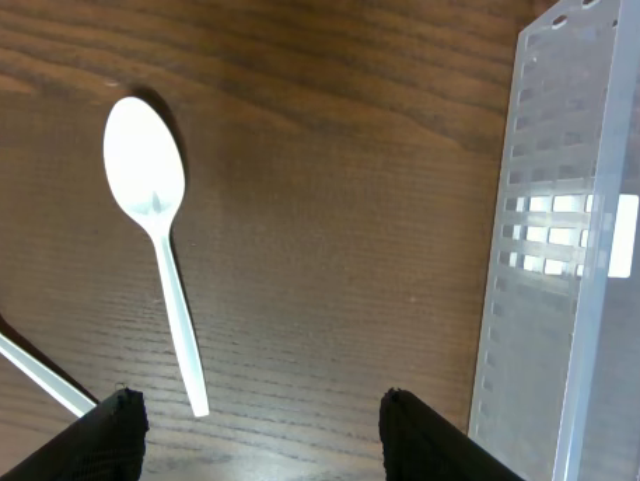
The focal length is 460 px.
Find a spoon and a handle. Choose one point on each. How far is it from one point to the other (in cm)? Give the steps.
Spoon: at (140, 154), depth ~ 22.7 cm
Handle: at (175, 302), depth ~ 24.2 cm
Offset across the image ~ 7.6 cm
Depth offset = 24.2 - 22.7 = 1.5 cm
Distance = sqrt(offset across the image**2 + depth offset**2) = sqrt(7.6**2 + 1.5**2) = 7.7 cm
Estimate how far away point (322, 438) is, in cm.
25.4
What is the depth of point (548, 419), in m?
0.179
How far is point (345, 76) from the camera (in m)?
0.234
